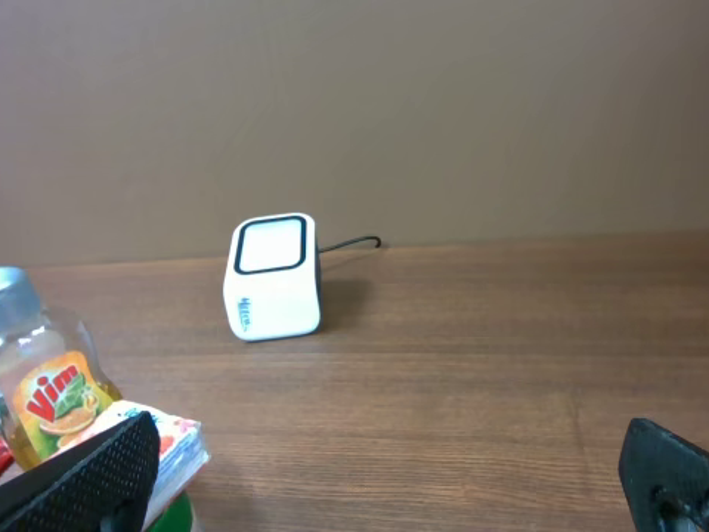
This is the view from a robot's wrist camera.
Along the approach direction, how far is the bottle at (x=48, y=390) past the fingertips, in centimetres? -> Looking down the gripper's axis, the fingertips are behind the bottle at (x=48, y=390) by 14.8 cm.
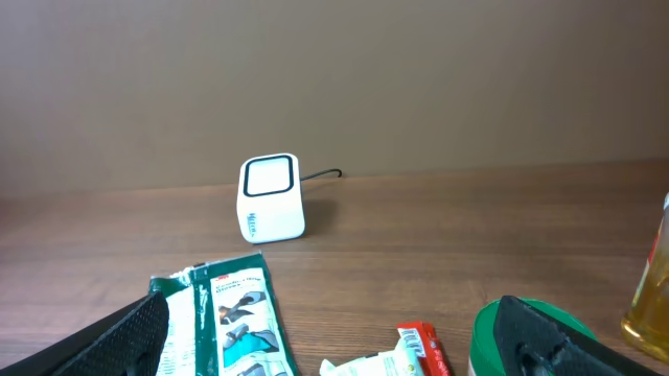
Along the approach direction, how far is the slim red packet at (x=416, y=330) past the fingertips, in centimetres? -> Looking down the gripper's axis, the fingertips are behind the slim red packet at (x=416, y=330) by 14.6 cm.
